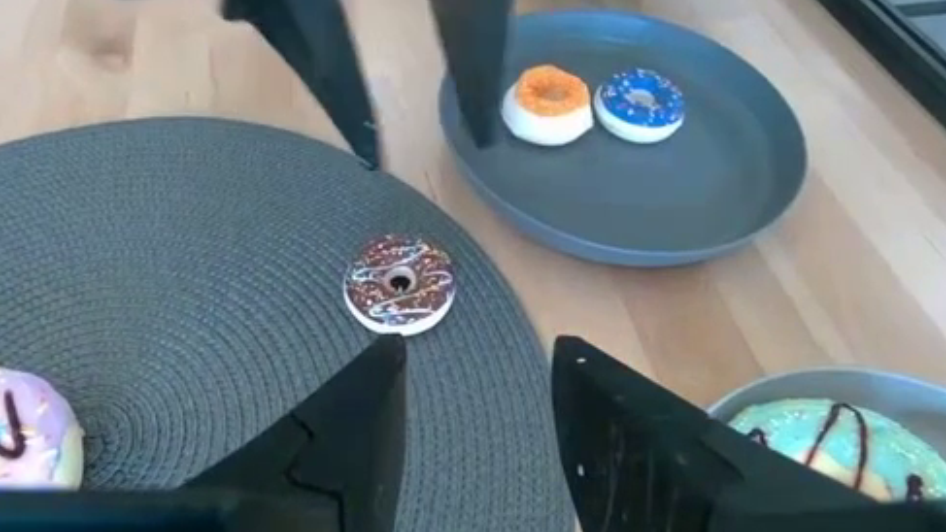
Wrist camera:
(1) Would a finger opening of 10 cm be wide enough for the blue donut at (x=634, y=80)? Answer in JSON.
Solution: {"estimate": true}
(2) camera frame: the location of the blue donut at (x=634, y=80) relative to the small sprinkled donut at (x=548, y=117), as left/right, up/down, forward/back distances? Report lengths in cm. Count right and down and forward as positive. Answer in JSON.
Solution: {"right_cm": 5.4, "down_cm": -2.8, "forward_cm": 2.6}
